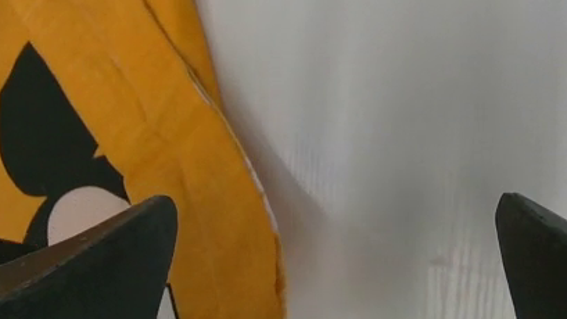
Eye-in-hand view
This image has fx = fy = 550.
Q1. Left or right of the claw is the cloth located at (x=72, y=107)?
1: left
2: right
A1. 1: left

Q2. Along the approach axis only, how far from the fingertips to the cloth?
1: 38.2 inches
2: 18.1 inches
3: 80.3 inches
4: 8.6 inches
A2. 4: 8.6 inches

